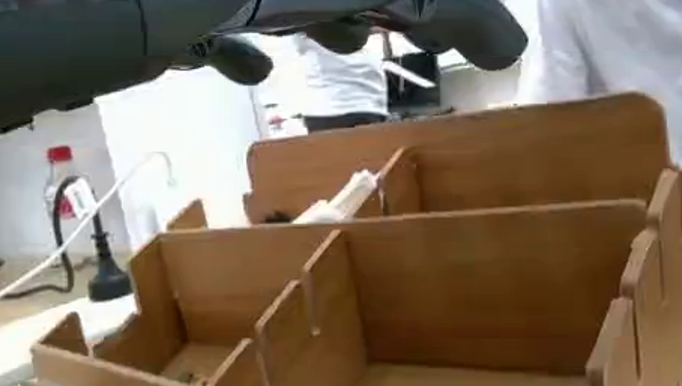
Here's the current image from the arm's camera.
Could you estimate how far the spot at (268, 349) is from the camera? Somewhere near 0.181 m.
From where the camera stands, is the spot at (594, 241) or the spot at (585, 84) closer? the spot at (594, 241)
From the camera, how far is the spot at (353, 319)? Close to 0.215 m.
